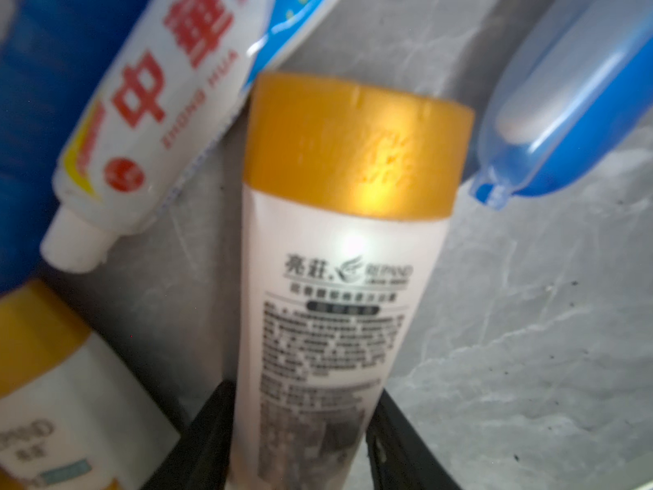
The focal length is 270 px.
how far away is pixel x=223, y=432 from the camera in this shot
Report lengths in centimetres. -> Roughly 7.1 centimetres.
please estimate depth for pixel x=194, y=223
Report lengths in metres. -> Pixel x=194, y=223 sits about 0.068 metres away.
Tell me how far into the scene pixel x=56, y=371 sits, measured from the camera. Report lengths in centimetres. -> Pixel x=56, y=371 sits about 6.1 centimetres away.
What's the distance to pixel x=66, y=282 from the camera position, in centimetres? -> Close to 7.2 centimetres.
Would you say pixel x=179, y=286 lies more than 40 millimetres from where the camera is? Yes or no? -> yes
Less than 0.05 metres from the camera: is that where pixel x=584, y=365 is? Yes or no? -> no
